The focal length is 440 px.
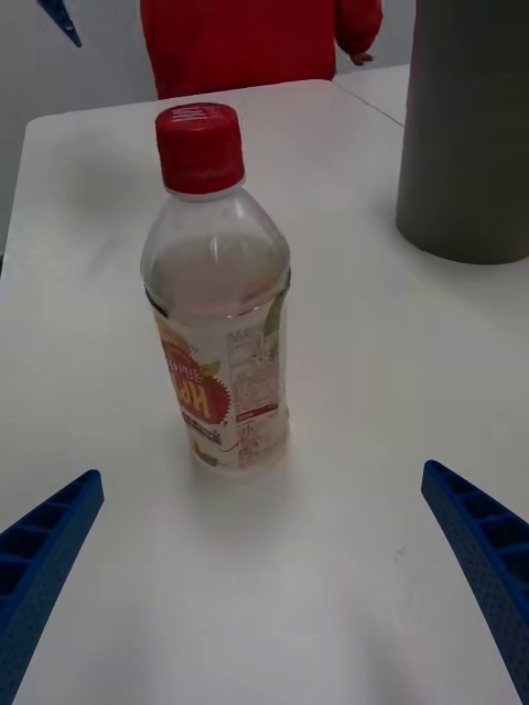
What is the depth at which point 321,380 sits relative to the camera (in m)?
0.336

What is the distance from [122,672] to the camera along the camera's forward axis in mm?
206

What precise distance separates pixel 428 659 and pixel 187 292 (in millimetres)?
210

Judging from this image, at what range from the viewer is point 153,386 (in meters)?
0.335

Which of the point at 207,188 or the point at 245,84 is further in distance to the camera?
the point at 245,84

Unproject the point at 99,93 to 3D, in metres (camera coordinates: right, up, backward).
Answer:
(-0.465, 0.764, -1.242)

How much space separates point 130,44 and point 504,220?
125.3cm

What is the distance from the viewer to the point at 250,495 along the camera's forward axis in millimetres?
272

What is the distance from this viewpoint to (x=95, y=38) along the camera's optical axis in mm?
1151

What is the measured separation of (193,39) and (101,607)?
0.996 meters

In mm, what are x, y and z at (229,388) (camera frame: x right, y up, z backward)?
(-15, -16, -214)

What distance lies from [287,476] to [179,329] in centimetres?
13.8

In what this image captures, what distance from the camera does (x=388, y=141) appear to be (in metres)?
0.654

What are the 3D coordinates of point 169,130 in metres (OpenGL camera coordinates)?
(-0.030, 0.076, -0.144)

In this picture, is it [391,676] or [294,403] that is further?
[294,403]

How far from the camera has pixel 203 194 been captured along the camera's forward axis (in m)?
0.158

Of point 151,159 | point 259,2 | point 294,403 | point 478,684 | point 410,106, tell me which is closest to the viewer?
point 478,684

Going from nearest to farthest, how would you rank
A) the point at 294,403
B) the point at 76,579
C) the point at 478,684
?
the point at 478,684
the point at 76,579
the point at 294,403

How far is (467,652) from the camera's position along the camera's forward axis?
8.32 inches

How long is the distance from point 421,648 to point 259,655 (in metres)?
0.081

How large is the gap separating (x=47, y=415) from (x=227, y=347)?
0.614 ft

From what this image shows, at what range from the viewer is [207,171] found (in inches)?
5.96

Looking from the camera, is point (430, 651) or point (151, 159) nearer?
point (430, 651)
